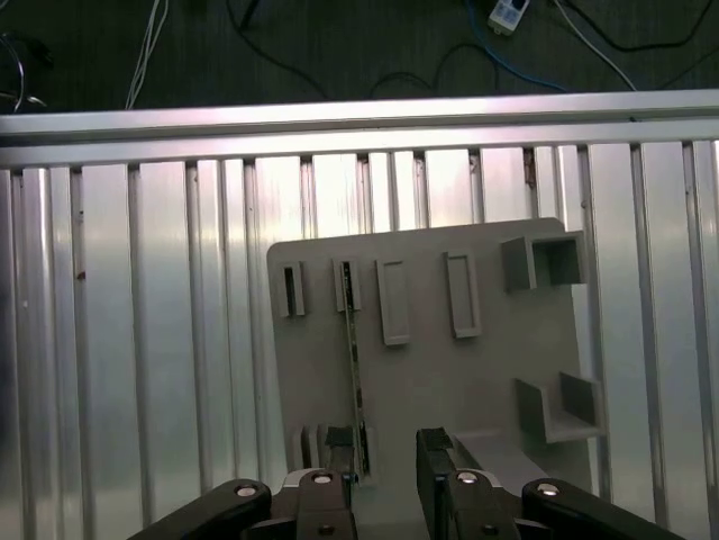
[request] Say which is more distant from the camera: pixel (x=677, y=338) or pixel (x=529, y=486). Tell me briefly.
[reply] Pixel (x=677, y=338) is more distant.
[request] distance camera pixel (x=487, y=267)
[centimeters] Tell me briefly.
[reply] Around 30.5 centimetres.
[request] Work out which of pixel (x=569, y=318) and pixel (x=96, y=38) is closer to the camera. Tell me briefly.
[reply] Pixel (x=569, y=318) is in front.
